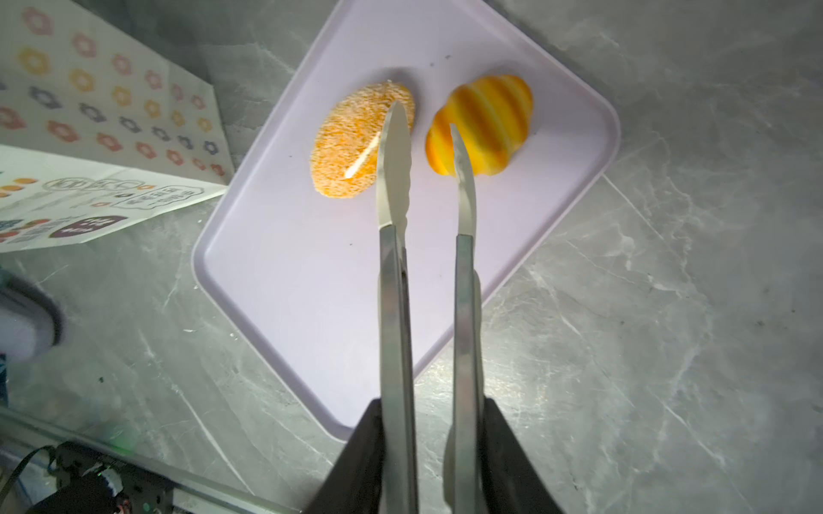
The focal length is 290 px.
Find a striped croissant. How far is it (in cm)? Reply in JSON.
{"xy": [490, 106], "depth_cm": 20.8}
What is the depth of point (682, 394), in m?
0.232
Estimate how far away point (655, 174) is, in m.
0.226
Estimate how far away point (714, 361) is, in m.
0.225
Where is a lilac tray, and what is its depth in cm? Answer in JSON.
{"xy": [284, 261], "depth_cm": 30.5}
